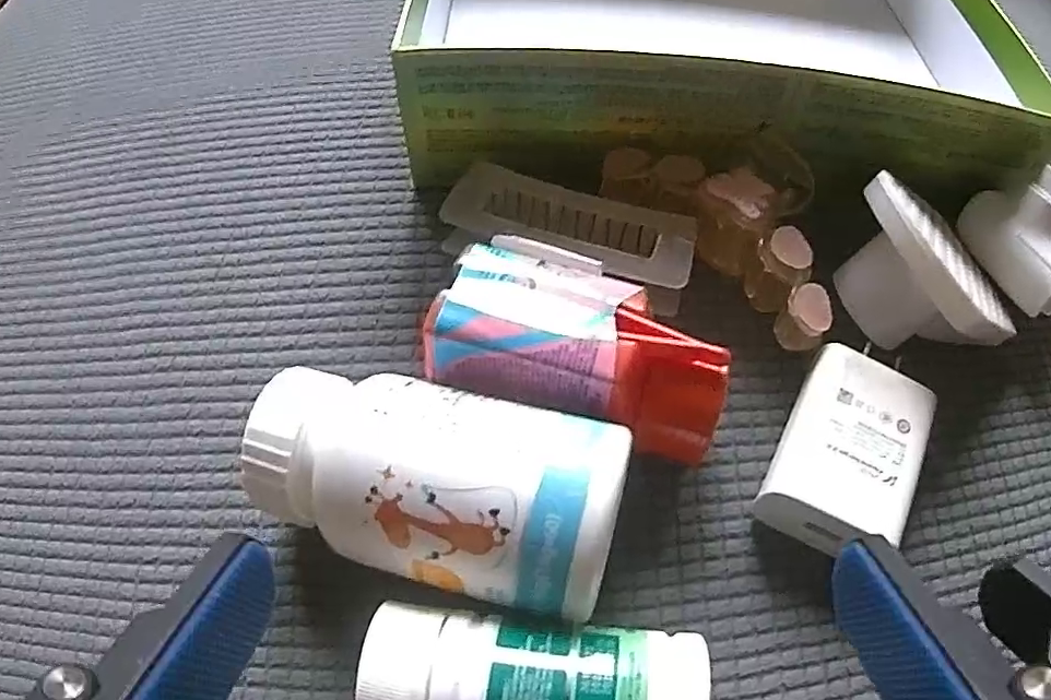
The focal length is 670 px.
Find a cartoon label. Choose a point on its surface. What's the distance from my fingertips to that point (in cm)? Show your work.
Where the fingertips would meet: pixel (561, 524), depth: about 13.1 cm
Cartoon label: pixel (441, 495), depth: about 14.4 cm
Forward = object depth - fingertip depth = 14.4 - 13.1 = 1.3 cm
Right of the fingertips: about -2.7 cm
Down from the fingertips: about -0.3 cm
Distance = sqrt(forward^2 + right^2 + down^2) = sqrt(1.3^2 + (-2.7)^2 + (-0.3)^2) = 3.0 cm
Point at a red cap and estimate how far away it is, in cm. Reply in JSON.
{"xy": [681, 390], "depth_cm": 17.2}
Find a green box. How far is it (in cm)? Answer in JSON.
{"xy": [725, 118], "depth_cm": 22.1}
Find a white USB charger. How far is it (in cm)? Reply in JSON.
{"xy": [848, 446], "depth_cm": 18.1}
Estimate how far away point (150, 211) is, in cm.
24.0
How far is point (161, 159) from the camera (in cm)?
25.4
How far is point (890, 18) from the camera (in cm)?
34.3
